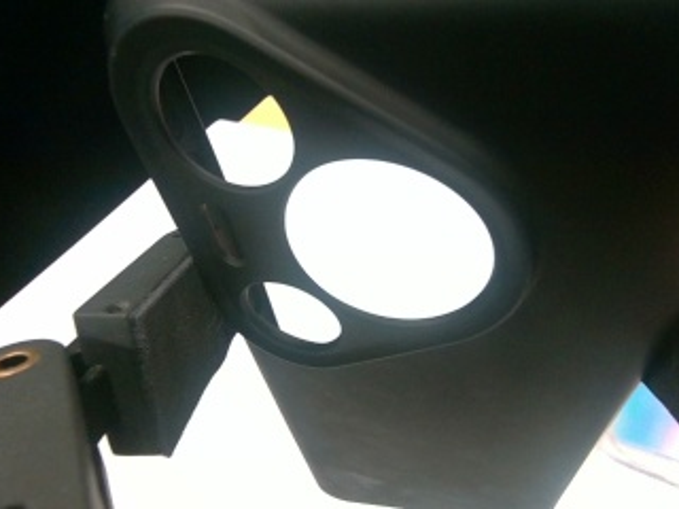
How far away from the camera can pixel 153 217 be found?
550mm

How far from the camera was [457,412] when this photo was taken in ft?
0.30

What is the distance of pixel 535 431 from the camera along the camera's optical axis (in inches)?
3.54

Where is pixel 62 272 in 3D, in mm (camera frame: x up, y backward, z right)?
(-20, -545, -308)

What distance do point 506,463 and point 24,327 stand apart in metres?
0.54

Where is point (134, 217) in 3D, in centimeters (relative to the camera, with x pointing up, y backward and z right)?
(4.4, -56.4, -23.8)

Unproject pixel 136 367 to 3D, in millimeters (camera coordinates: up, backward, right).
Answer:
(-18, -74, -31)

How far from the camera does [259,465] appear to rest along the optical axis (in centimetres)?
31.4

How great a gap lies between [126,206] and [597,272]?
606 millimetres

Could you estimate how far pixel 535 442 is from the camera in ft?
0.30

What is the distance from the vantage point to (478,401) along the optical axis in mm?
88

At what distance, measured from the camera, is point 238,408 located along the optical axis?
34.9 cm

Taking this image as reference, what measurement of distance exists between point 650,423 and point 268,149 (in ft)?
1.52

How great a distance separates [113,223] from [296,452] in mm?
391

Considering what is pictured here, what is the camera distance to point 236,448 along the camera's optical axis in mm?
328

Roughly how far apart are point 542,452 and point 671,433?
202 mm

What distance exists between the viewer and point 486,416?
0.09 m
